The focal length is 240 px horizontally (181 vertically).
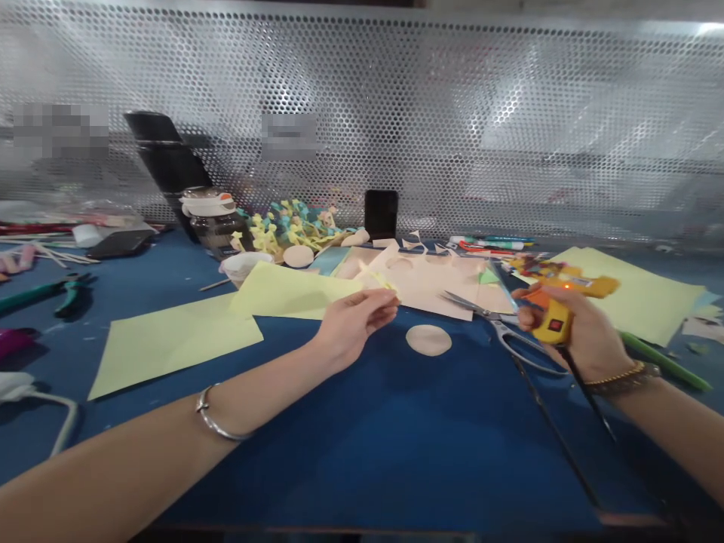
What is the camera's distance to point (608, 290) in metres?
0.208

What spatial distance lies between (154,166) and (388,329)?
572 mm

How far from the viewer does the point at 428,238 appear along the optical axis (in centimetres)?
60.5

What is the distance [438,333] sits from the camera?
0.307 metres

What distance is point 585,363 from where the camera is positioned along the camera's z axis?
0.671ft

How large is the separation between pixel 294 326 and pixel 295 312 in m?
0.027

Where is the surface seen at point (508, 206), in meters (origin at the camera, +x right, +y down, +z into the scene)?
(0.394, -0.231, 0.596)

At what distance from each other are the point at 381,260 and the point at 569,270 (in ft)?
1.025

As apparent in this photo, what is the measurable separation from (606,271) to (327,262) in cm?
58.1

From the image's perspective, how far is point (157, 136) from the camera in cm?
45.2

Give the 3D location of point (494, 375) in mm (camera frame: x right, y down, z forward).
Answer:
(148, 153, 250)

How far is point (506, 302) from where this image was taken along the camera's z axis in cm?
36.1

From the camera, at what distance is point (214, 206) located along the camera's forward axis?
17.32 inches

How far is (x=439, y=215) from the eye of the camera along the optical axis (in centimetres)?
59.3

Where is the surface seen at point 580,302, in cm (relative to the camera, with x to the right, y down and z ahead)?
(21.1, 4.0, 20.9)

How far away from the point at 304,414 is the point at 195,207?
451 millimetres

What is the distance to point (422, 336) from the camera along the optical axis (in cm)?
30.2
